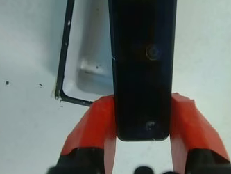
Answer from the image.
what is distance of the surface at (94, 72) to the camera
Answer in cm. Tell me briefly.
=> I'd estimate 14.1 cm.
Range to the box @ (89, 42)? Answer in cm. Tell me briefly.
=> The box @ (89, 42) sits about 13.4 cm away.
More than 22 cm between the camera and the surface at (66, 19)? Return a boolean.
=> False
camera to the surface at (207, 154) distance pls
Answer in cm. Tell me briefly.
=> The surface at (207, 154) sits about 6.8 cm away.
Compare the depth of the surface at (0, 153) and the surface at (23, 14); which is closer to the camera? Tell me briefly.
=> The closer one is the surface at (23, 14).
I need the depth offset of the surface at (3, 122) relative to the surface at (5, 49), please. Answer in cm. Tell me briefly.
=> Around 2.0 cm deeper.
